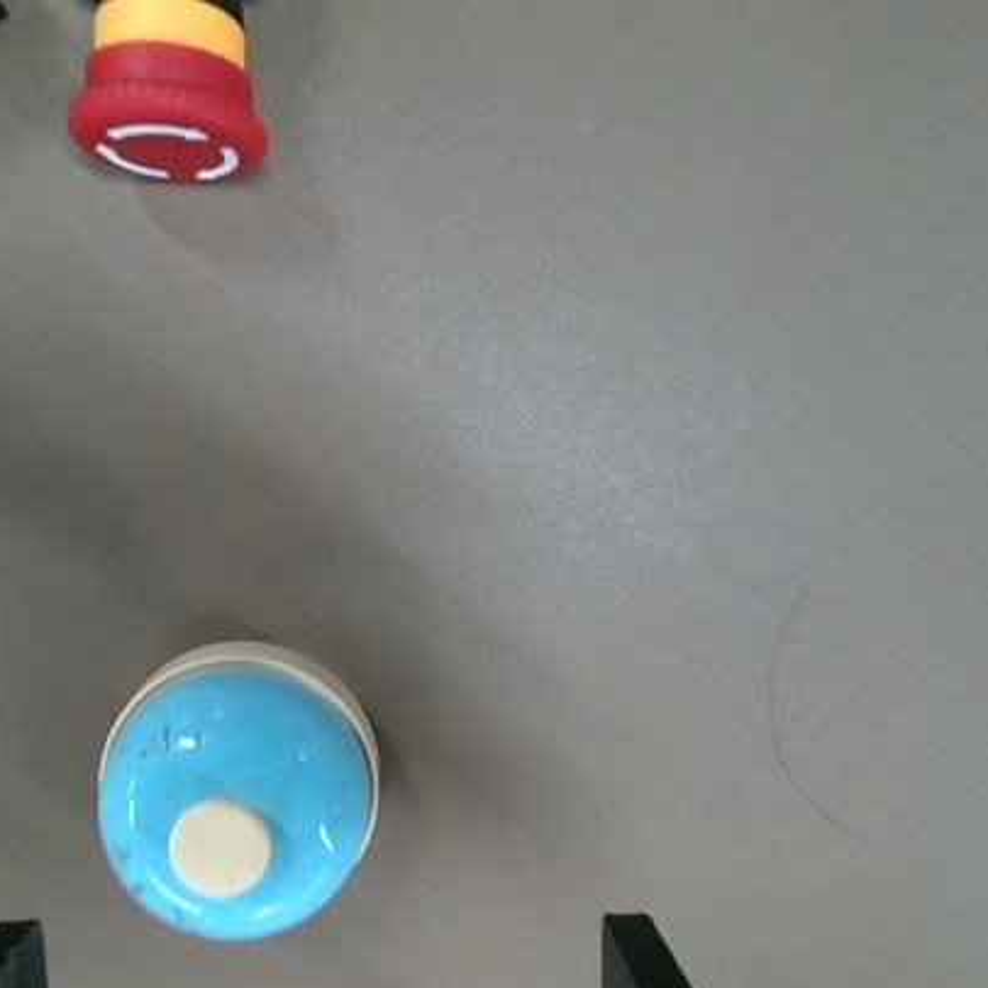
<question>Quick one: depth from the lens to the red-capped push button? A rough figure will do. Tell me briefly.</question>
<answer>17 cm.</answer>
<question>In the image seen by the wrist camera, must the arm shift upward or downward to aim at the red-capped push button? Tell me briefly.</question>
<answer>Up, in its own frame.</answer>
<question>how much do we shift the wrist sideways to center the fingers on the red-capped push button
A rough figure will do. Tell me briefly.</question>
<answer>Around 3 cm left.</answer>
